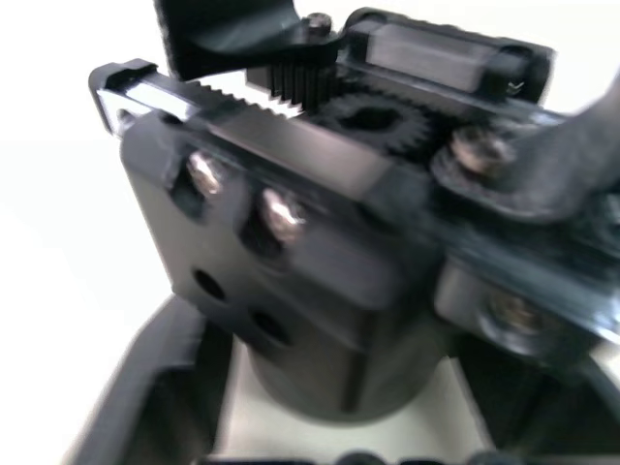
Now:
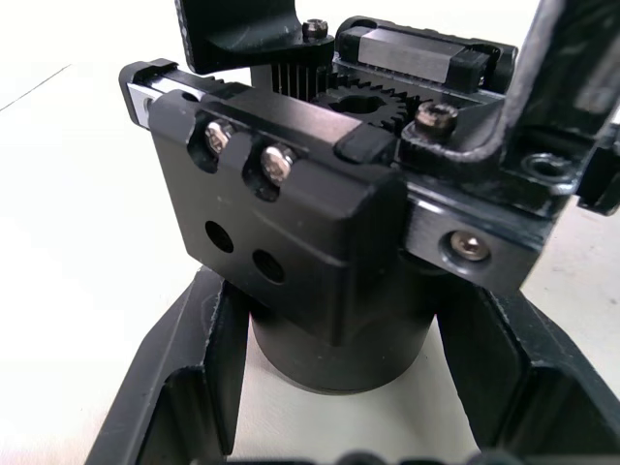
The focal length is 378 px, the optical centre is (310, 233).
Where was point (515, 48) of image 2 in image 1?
[550, 50]
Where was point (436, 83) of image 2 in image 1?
[461, 92]
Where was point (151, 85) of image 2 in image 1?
[126, 93]
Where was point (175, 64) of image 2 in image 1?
[154, 66]
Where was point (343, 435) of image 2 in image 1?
out of view
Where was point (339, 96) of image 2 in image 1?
[347, 106]
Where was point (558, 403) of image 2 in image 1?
on the gripper
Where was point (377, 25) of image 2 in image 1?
[387, 19]
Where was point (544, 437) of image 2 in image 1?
on the gripper
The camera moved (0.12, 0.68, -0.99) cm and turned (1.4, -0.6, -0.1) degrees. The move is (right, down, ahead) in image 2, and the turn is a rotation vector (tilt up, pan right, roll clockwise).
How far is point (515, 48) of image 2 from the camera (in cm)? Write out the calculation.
Same point in image 1: (550, 50)
Lens distortion: too large to triangulate
Estimated depth ~ 6.9 cm
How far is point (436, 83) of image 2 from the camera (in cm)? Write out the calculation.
Same point in image 1: (461, 92)
Lens distortion: small
Corrected for the turn = (461, 92) rotated by (-1.4, 0.6, 0.1) degrees = (465, 102)
Disparity in x = 465 - 436 = 29 px
Pixels from centre = 465 - 310 = 155 px
Depth = (focal length * move right - pixels from centre * move ahead) / disparity = (378 * 0.12 - 155 * (-0.99)) / 29 = (45.36 - (-153.45)) / 29 = 198.81 / 29 = 6.9 cm
